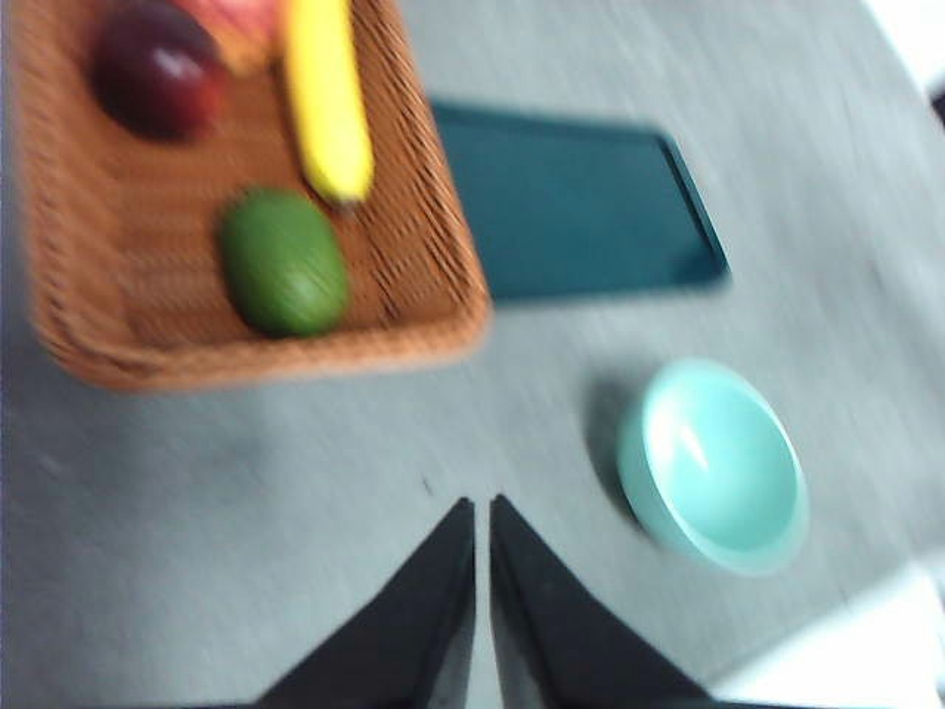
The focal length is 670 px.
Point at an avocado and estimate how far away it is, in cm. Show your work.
Location: (287, 262)
Edges: (270, 189), (296, 335)
Size in the image = √((296 − 270)² + (335 − 189)²) = 148 px
Actual size ≈ 7.2 cm
Depth = focal length × actual size ÷ size in the image = 670 × 7.2 ÷ 148 = 32.6 cm
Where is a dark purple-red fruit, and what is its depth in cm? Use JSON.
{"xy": [155, 73], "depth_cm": 31.8}
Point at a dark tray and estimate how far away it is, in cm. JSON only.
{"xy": [578, 200], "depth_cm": 51.2}
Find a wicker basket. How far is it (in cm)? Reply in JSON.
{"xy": [428, 316], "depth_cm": 36.3}
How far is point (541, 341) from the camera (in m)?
0.442
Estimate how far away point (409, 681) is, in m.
0.070
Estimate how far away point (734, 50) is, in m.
0.732
